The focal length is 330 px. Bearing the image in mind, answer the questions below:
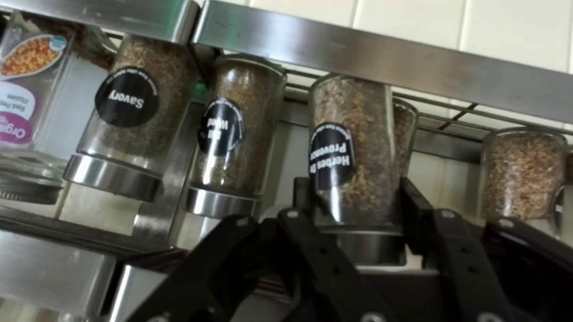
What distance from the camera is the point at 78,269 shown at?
0.441ft

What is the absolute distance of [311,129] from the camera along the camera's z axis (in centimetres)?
16.3

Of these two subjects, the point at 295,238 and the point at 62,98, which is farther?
the point at 62,98

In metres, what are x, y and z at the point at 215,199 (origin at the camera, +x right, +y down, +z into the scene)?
(-0.039, 0.020, 0.173)

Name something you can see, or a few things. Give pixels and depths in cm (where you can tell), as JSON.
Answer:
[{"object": "Savory jar", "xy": [138, 94], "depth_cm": 16.1}, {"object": "Dill Weed jar", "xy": [241, 130], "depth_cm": 17.6}, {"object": "glass jar", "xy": [364, 120]}]

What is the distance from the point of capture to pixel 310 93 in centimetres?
16.9

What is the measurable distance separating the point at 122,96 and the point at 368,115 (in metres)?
0.119

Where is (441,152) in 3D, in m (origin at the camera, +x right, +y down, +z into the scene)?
(0.110, -0.007, 0.238)

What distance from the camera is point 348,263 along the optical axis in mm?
91

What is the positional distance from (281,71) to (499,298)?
149 mm

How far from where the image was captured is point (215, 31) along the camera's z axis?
15.7 centimetres

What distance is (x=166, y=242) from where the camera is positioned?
0.221 meters

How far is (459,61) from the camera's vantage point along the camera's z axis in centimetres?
15.7

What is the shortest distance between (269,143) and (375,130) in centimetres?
6.3

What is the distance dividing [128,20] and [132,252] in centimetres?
11.5

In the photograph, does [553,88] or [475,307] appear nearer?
[475,307]

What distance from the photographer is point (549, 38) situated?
0.825 ft

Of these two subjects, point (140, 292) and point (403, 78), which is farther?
point (403, 78)
